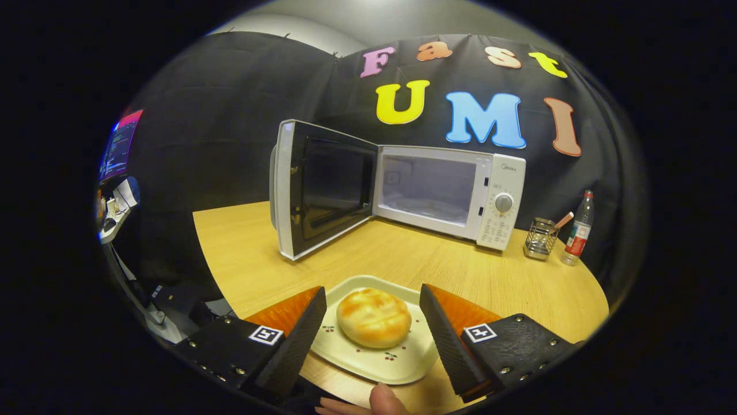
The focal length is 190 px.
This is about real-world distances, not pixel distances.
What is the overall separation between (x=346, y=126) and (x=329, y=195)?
81.7cm

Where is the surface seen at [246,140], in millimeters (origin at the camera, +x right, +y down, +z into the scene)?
(-641, -430, 717)

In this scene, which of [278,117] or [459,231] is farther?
[278,117]

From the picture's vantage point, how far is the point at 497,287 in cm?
24.0

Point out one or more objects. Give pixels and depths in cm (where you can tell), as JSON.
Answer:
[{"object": "golden bun", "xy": [374, 317]}, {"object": "wire mesh holder", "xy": [540, 237]}, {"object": "wooden table", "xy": [518, 282], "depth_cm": 24.6}, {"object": "plastic bottle", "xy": [577, 230]}, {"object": "cream square plate", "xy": [397, 362]}, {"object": "monitor", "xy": [118, 144]}]

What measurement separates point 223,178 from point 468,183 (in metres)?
1.019

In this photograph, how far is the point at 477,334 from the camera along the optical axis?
60 millimetres

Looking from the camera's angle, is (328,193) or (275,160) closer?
(275,160)

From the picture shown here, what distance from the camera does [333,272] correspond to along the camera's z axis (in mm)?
281

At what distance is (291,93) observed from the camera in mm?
800

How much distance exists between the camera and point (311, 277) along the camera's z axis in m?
0.258

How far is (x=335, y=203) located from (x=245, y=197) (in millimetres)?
740

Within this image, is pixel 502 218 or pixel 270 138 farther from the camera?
pixel 270 138

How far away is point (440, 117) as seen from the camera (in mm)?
677

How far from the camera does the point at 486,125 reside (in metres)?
0.567

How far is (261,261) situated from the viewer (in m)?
0.282

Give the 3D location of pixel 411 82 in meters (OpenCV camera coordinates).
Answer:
(0.191, -0.758, 0.704)

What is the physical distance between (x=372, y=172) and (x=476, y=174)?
26.9 centimetres
